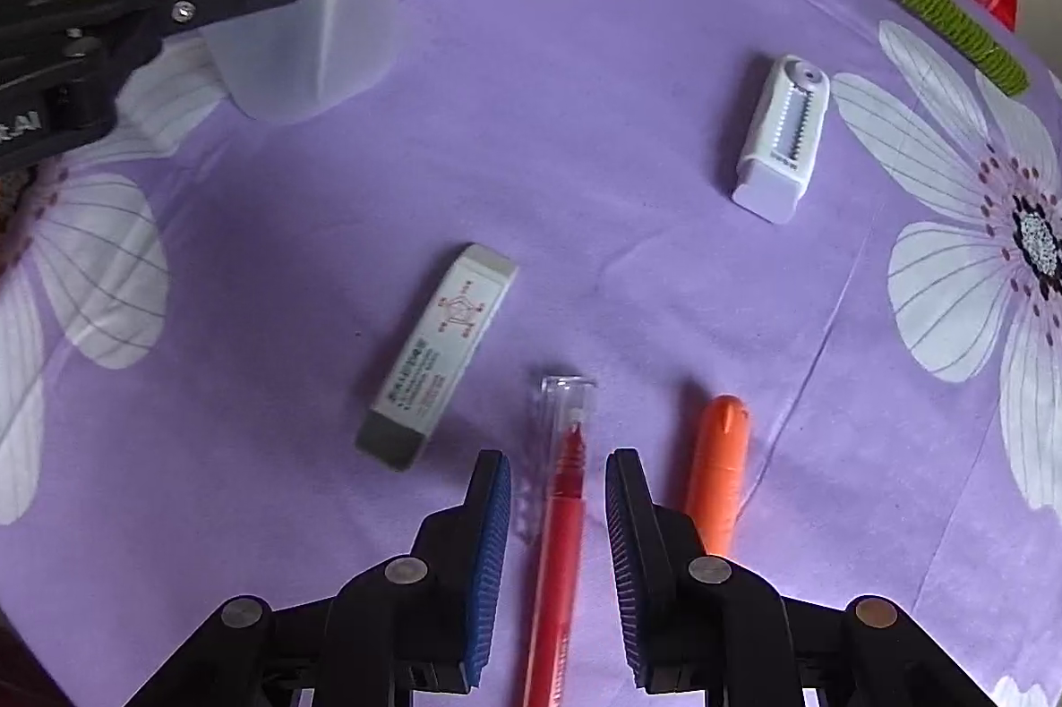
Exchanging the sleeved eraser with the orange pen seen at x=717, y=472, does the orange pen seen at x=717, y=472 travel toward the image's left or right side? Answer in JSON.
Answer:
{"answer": "left"}
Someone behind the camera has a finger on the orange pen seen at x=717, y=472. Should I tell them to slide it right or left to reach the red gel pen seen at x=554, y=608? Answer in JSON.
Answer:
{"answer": "left"}
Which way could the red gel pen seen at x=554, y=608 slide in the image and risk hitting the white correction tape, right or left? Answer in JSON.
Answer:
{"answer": "right"}
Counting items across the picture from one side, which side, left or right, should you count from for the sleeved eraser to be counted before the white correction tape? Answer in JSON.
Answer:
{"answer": "left"}
